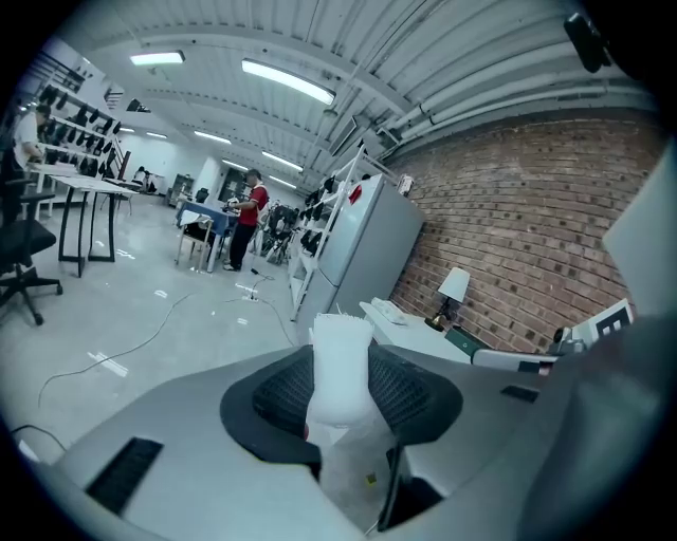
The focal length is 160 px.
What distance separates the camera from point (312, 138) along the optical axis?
2.922 meters

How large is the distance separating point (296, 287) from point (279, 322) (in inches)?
25.79

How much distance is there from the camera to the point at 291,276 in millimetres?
2598

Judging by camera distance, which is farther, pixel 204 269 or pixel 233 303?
pixel 204 269

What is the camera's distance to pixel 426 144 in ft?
5.224

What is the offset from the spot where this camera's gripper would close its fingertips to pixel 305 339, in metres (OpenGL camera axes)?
(-0.294, -0.575, -1.186)

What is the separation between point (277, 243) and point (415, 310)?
344.2 cm

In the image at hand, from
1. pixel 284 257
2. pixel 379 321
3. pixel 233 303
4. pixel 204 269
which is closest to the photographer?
pixel 379 321

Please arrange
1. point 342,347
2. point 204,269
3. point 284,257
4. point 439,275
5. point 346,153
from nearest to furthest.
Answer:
point 342,347, point 439,275, point 204,269, point 346,153, point 284,257

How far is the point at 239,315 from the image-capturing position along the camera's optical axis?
1402 mm

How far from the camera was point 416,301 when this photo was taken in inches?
47.13

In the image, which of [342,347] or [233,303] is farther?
[233,303]

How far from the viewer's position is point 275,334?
4.570ft

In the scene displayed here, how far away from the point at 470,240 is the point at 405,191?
0.621 meters

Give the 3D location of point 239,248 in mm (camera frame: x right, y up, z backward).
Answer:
(-1493, 278, -2190)

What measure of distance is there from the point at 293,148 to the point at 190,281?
407.3cm

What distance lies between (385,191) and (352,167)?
2.147 feet

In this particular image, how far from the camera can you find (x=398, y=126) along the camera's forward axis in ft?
4.943

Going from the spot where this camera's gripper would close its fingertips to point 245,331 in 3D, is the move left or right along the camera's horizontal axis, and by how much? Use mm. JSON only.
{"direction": "left", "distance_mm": 823}

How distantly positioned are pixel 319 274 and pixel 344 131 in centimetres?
243.8

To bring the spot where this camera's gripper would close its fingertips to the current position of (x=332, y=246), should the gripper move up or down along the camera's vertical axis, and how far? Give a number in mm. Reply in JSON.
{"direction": "up", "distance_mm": 234}

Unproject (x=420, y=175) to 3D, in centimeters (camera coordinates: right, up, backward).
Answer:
(93.9, 104.7, -156.8)

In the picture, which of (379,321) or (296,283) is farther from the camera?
(296,283)

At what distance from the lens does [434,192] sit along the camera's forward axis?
133.6cm

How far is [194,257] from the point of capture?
1980 millimetres

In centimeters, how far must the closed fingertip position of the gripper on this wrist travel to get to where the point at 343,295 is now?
110.8

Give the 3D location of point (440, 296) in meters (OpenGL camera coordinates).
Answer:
(0.730, -0.210, -1.021)
